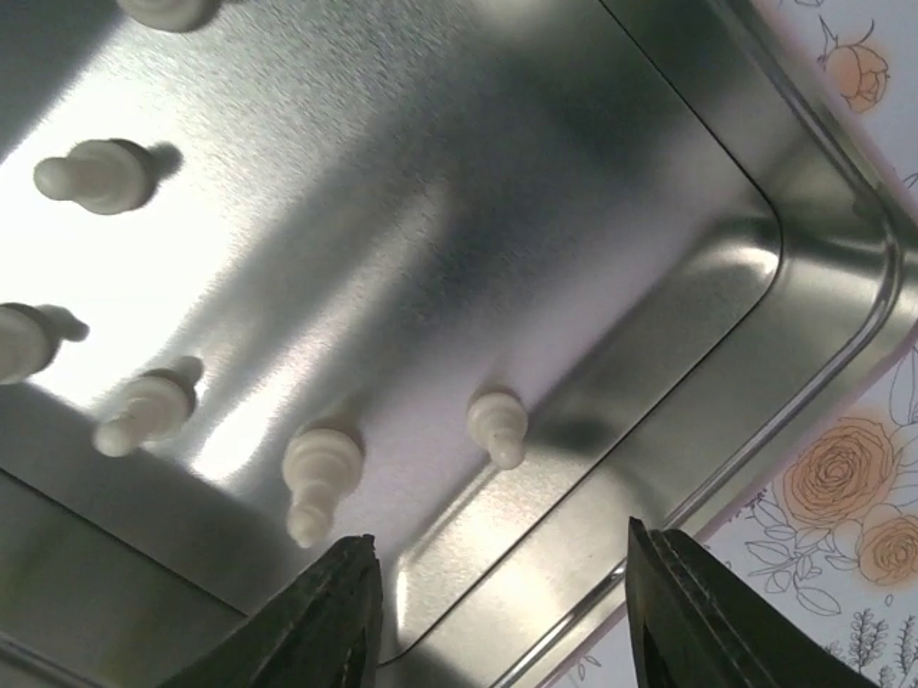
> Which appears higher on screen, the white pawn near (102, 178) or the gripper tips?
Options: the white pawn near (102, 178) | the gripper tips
the white pawn near (102, 178)
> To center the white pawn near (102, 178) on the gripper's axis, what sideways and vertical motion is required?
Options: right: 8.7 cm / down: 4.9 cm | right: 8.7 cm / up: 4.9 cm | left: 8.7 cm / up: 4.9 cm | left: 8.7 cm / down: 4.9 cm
left: 8.7 cm / up: 4.9 cm
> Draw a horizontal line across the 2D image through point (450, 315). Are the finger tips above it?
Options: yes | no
no
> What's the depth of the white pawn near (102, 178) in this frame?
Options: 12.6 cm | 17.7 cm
12.6 cm
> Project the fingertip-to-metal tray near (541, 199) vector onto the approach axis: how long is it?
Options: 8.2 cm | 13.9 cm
8.2 cm
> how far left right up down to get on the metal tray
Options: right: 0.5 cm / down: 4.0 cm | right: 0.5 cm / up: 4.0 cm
right: 0.5 cm / up: 4.0 cm
